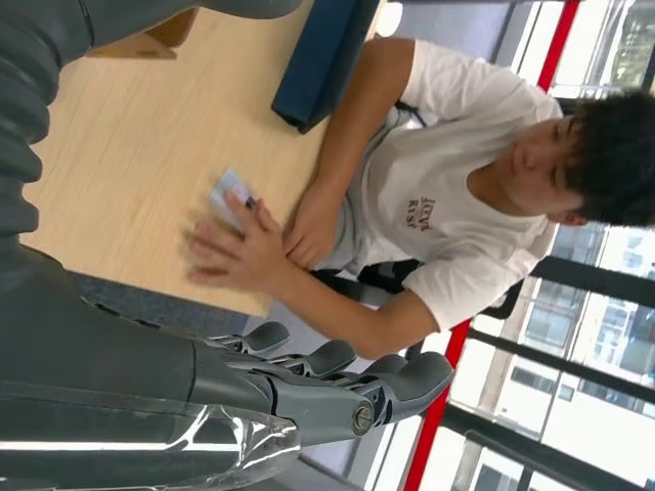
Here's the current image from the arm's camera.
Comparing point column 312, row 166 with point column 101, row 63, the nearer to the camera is point column 101, row 63.
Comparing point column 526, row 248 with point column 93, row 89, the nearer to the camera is point column 93, row 89.
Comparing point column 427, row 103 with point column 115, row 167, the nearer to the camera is point column 115, row 167.
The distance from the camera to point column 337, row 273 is 1.220 metres.
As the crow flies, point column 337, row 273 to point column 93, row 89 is 0.866 metres.
